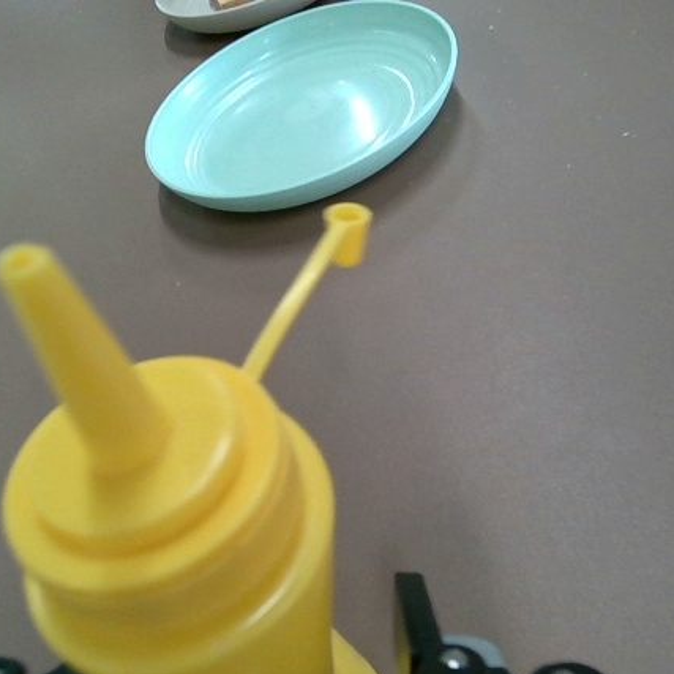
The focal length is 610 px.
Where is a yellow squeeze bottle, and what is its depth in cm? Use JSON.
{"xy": [169, 501], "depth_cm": 7.1}
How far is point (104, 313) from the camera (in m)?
0.341
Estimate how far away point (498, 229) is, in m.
0.288
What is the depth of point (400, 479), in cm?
23.1
